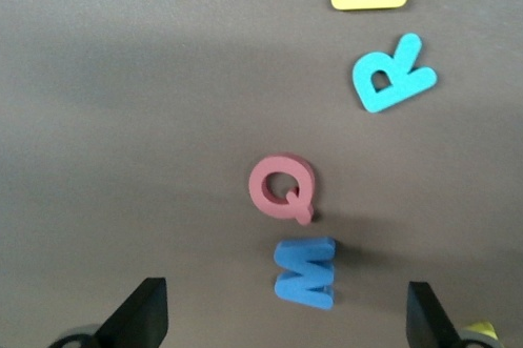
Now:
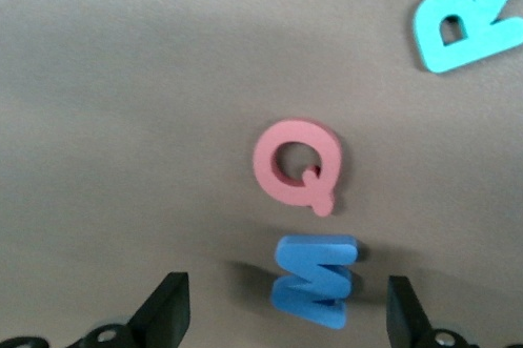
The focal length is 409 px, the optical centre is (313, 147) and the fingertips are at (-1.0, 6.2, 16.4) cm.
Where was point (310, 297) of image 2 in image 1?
[303, 286]
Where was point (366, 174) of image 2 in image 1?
[334, 189]
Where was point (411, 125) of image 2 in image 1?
[363, 150]
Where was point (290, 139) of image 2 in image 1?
[274, 170]
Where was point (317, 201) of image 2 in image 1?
[299, 214]
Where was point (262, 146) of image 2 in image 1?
[254, 176]
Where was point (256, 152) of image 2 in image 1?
[250, 181]
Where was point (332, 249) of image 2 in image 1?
[316, 248]
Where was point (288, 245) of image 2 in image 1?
[283, 248]
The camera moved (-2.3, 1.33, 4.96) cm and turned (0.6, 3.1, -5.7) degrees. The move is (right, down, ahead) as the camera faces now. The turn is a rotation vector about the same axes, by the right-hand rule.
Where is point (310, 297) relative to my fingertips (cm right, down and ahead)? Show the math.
In image 1: (303, 286)
Lens distortion: small
Without the rotation = (303, 286) rotated by (-0.6, -3.1, 5.7) degrees = (267, 289)
Parallax in x = 267 − 310 = -43 px
Pixels from centre = 267 − 313 = -46 px
Depth = (focal length × move right − pixels from centre × move ahead) ÷ parallax = (409 × (-2.3) − (-46) × 4.96) ÷ (-43) = (-940.7 − (-228.16)) ÷ (-43) = -712.54 ÷ (-43) = 16.6 cm
Right of the camera = (x − centre x) × depth ÷ focal length = (310 − 313) × 16.6 ÷ 409 = -0.1 cm
Down from the camera = (y − centre y) × depth ÷ focal length = (297 − 147) × 16.6 ÷ 409 = 6.1 cm
From the fingertips = (right, down, depth) − fingertips = (-0.1, 6.1, 16.6) − (-1.0, 6.2, 16.4) = (0.9, -0.1, 0.2) cm
Between the fingers? yes
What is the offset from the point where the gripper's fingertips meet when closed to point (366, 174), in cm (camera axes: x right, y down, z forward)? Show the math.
In image 1: (334, 189)
Lens distortion: small
Without the rotation = (334, 189) rotated by (-0.6, -3.1, 5.7) degrees = (307, 194)
Parallax in x = 307 − 366 = -59 px
Pixels from centre = 307 − 313 = -6 px
Depth = (focal length × move right − pixels from centre × move ahead) ÷ parallax = (409 × (-2.3) − (-6) × 4.96) ÷ (-59) = (-940.7 − (-29.76)) ÷ (-59) = -910.94 ÷ (-59) = 15.4 cm
Right of the camera = (x − centre x) × depth ÷ focal length = (366 − 313) × 15.4 ÷ 409 = 2.0 cm
Down from the camera = (y − centre y) × depth ÷ focal length = (174 − 147) × 15.4 ÷ 409 = 1.0 cm
From the fingertips = (right, down, depth) − fingertips = (2.0, 1.0, 15.4) − (-1.0, 6.2, 16.4) = (3.0, -5.2, -1.0) cm
Between the fingers? no
